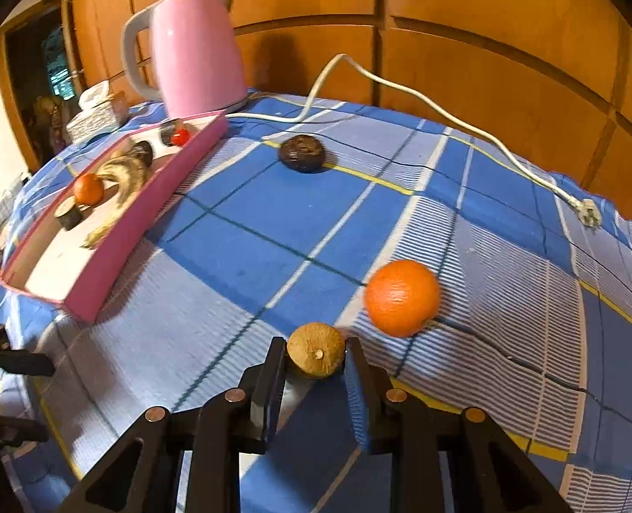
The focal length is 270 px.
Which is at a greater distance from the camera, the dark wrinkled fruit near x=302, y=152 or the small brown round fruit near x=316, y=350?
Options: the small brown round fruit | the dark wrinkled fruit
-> the dark wrinkled fruit
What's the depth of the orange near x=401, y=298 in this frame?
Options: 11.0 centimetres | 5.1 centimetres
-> 11.0 centimetres
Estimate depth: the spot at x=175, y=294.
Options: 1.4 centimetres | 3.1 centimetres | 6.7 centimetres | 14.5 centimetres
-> 14.5 centimetres
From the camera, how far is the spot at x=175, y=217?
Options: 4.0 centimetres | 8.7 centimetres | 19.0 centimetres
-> 19.0 centimetres
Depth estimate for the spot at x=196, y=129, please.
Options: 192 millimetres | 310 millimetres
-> 310 millimetres
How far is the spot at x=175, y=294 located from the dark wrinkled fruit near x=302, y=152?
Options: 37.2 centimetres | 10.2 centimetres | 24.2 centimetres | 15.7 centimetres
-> 15.7 centimetres
